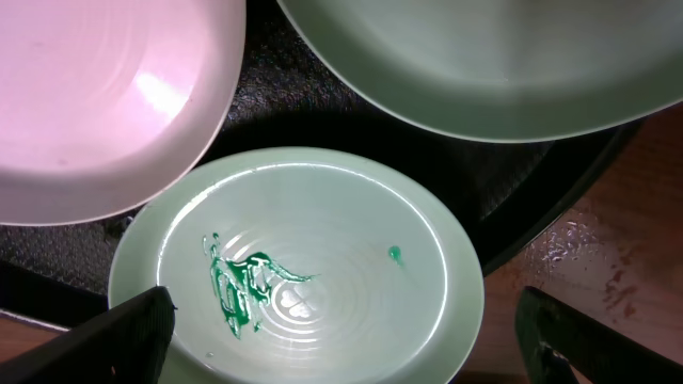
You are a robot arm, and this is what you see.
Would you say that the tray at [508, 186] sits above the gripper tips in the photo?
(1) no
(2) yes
2
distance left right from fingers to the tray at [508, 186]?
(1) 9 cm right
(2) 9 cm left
1
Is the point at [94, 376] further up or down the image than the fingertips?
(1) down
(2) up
1
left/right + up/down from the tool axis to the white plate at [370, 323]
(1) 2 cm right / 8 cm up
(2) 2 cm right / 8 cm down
2
